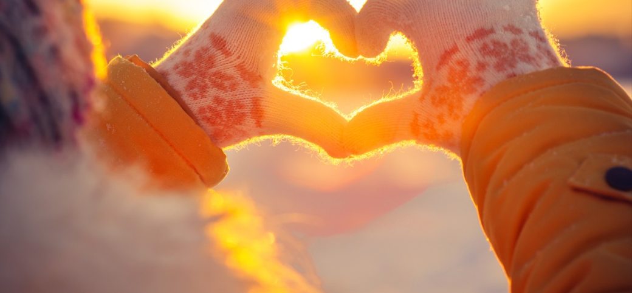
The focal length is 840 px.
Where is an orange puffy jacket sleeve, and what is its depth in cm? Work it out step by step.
Position in the image: (152, 129)
Edges: (104, 82), (214, 185)
Span in the image = sqrt((214 - 104)^2 + (185 - 82)^2) = 151 px
Physical span ≈ 12.5 cm
Depth = focal length * physical span / span in the image = 840 * 12.5 / 151 = 69.5 cm
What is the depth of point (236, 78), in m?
0.752
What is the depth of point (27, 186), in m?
0.394
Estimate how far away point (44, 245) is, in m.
0.390
